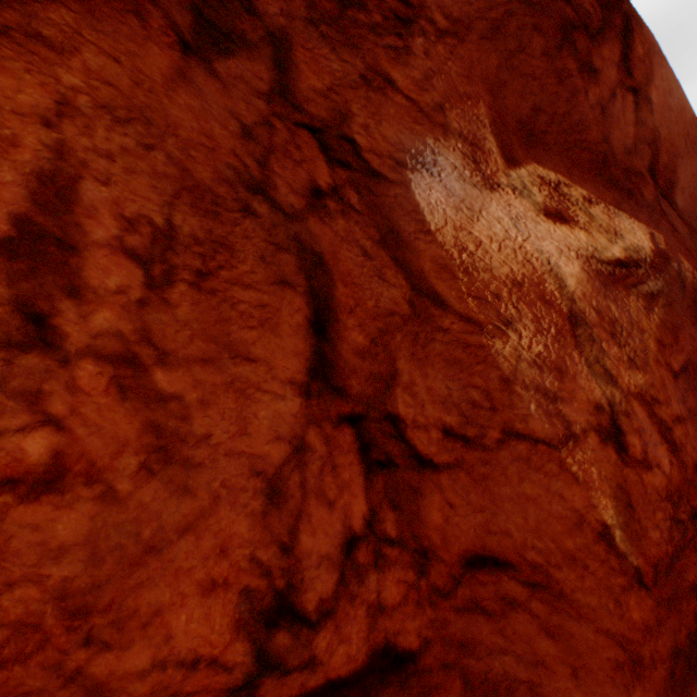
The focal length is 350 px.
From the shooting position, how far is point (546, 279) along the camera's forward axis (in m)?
3.14

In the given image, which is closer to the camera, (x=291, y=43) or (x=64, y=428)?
(x=64, y=428)

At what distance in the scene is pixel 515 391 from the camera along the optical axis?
278cm

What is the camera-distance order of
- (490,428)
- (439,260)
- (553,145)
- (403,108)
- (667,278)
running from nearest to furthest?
(490,428), (439,260), (403,108), (667,278), (553,145)

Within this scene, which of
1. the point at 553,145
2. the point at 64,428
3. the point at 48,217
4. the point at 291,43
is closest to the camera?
the point at 64,428

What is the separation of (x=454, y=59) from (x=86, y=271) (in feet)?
14.9

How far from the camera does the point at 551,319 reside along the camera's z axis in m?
2.99

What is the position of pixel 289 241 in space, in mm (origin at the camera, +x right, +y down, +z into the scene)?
(-377, -682, 2215)

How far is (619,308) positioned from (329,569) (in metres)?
3.42

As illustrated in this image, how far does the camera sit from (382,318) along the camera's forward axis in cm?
254

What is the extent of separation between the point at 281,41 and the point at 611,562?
511cm

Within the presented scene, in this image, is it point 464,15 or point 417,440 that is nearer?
point 417,440

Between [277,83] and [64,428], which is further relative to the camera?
[277,83]

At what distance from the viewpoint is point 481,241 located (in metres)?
3.14

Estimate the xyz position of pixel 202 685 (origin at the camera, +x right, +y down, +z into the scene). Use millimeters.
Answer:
(-633, 1456, 1506)

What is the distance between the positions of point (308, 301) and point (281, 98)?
2.00 metres

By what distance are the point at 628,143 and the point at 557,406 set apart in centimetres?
443

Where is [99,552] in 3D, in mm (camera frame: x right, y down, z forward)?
(-955, 784, 1338)

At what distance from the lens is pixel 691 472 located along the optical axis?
3225 millimetres

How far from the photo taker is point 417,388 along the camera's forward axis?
2619mm

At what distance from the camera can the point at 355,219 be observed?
2695 mm

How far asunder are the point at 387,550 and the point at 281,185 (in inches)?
100

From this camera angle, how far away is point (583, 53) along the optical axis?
452 centimetres
